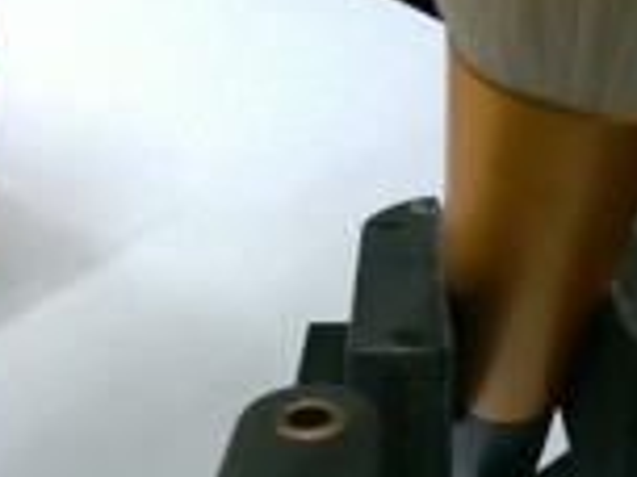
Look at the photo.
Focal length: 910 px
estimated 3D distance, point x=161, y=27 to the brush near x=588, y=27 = 0.402 m
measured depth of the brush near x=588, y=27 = 0.052 m
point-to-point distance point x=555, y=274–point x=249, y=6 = 0.418 m
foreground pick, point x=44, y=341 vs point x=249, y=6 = point x=44, y=341
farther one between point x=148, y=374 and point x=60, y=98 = point x=60, y=98
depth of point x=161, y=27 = 0.434 m
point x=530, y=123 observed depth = 0.060 m
